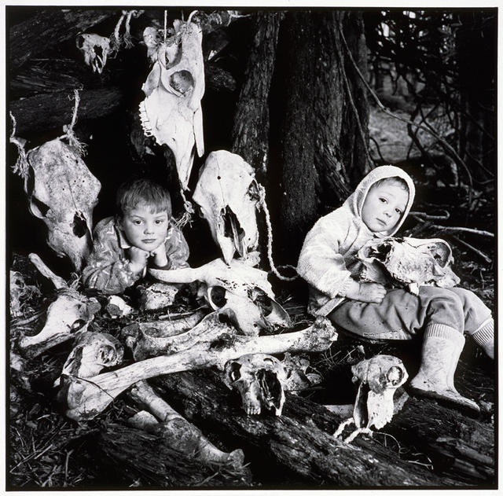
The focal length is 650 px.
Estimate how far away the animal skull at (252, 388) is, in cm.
263.5
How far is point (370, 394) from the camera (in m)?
2.604
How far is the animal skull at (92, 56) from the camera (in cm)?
330.1
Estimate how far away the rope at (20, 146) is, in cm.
311.5
